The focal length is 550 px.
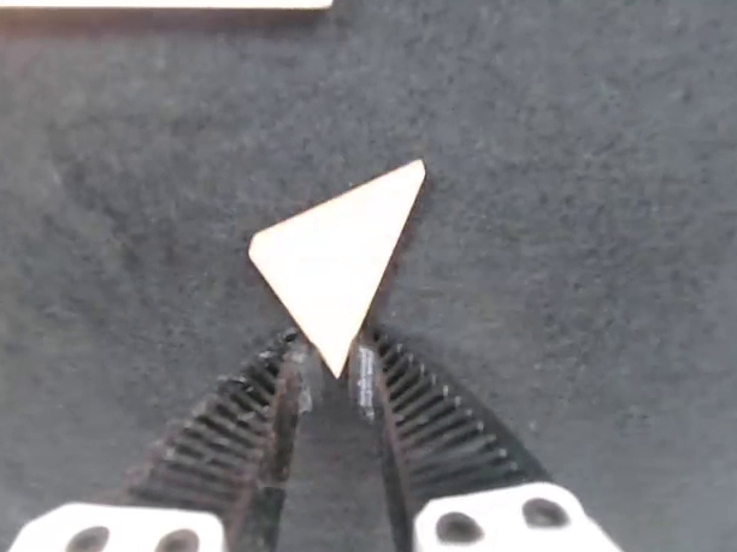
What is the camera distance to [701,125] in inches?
3.97

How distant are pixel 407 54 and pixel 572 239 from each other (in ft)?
0.164

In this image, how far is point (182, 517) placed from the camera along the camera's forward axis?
0.245ft

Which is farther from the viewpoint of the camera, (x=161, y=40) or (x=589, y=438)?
(x=589, y=438)

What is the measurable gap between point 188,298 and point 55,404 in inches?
1.82

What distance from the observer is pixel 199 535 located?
72 mm

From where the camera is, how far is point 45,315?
118 millimetres

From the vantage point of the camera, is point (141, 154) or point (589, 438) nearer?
point (141, 154)

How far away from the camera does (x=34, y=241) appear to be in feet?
0.357

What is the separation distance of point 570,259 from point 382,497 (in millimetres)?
82

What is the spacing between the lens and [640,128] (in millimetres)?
101

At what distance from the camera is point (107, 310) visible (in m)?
0.117

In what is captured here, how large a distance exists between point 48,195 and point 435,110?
0.075 metres

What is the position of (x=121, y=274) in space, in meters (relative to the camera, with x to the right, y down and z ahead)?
(-0.051, 0.000, 0.113)

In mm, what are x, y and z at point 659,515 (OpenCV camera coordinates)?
(82, 68, 157)

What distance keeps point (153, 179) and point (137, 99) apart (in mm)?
15

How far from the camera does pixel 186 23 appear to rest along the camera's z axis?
90 mm

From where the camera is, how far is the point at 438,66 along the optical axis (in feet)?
0.310

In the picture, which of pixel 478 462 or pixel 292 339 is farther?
pixel 292 339

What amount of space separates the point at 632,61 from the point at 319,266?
6.8 cm

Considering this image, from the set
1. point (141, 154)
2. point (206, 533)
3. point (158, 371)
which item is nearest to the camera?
point (206, 533)

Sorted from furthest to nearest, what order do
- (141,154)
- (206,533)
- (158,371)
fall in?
(158,371), (141,154), (206,533)

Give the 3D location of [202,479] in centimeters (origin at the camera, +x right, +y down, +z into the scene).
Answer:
(-2.6, 3.1, 8.5)
